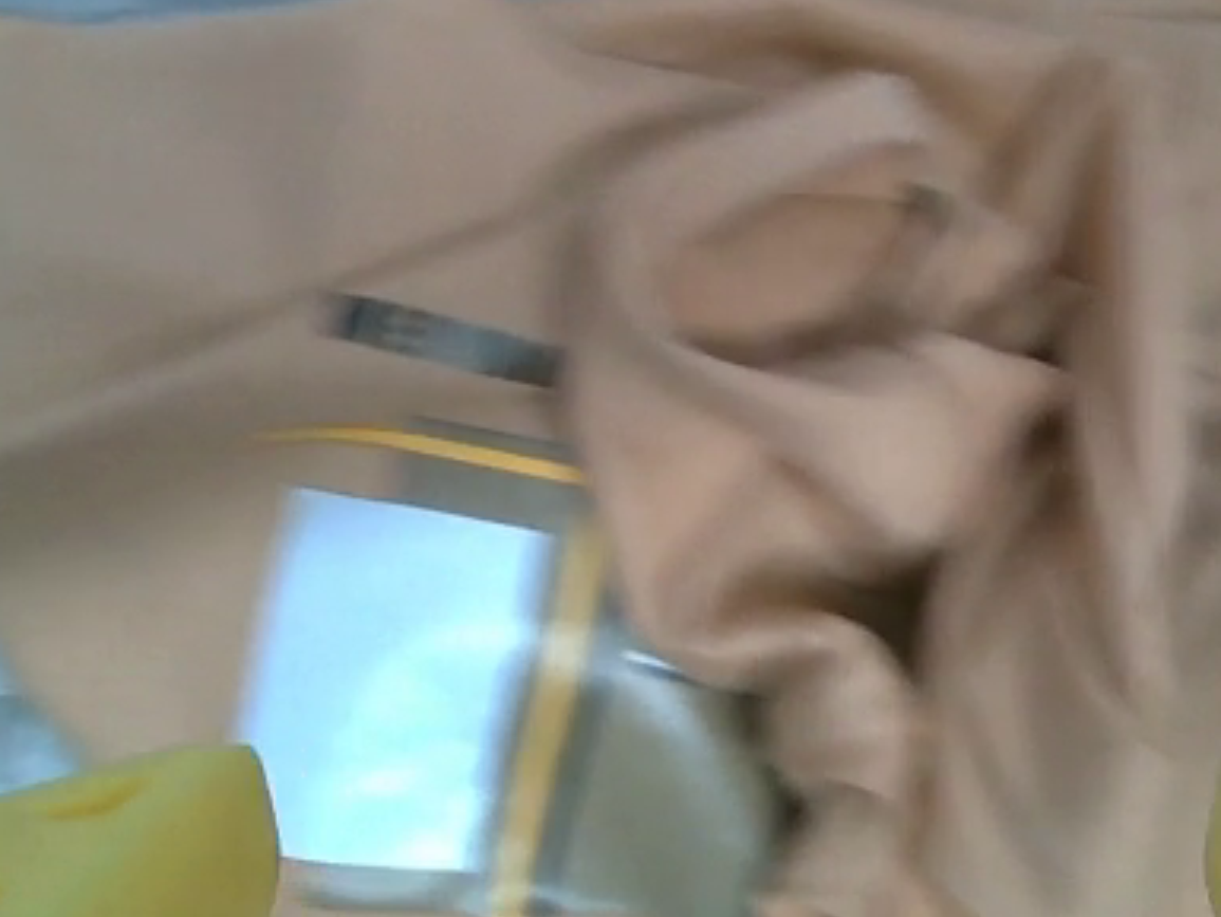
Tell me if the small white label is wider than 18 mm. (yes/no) yes
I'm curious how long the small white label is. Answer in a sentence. The object referred to as the small white label is roughly 62 mm long.
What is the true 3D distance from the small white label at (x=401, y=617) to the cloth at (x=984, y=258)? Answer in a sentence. Measured in 3D, the distance from the small white label at (x=401, y=617) to the cloth at (x=984, y=258) is 127 mm.
